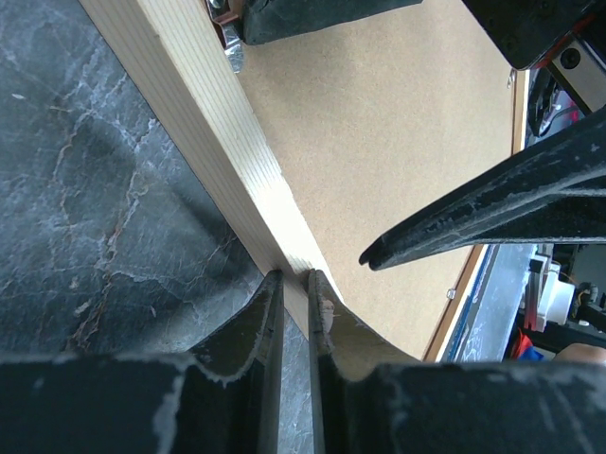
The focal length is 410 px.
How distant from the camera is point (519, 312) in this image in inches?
45.41

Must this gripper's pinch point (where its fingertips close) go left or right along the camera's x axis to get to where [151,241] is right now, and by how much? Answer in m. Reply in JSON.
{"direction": "left", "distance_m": 0.039}

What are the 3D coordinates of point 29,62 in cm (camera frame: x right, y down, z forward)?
(-5.5, -3.3, 8.2)

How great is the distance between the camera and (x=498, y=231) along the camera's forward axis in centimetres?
10.0

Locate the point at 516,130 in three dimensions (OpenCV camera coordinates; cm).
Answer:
(22.7, -10.2, 43.4)

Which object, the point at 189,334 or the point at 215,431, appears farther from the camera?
the point at 189,334

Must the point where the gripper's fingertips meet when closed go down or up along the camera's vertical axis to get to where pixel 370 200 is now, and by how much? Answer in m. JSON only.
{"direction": "up", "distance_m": 0.032}

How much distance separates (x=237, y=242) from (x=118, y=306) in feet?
0.148

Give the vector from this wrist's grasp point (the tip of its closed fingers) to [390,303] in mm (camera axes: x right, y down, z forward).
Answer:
(57, 28, 104)

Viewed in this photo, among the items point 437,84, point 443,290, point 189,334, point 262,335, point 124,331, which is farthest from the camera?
point 443,290

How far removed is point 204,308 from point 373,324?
0.419 feet

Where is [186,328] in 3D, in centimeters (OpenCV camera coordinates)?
(-3.8, 3.3, 13.2)

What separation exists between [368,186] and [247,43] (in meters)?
0.101

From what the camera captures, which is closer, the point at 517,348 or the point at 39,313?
the point at 39,313

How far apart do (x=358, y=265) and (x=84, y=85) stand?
0.484 ft

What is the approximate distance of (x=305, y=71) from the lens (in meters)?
0.145

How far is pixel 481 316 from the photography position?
553 mm

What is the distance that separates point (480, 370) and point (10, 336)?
9.8cm

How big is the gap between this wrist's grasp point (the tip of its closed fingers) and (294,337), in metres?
0.046

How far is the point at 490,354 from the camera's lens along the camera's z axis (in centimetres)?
69.4

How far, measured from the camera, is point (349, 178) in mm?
182

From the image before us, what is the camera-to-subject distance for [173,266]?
0.400ft

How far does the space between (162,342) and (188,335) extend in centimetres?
1.0

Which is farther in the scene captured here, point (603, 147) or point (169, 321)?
point (169, 321)

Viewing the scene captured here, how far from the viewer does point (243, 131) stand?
105 millimetres

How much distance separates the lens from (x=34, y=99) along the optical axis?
0.084m

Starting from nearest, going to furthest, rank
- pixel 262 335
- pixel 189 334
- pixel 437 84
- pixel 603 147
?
pixel 603 147 → pixel 262 335 → pixel 189 334 → pixel 437 84
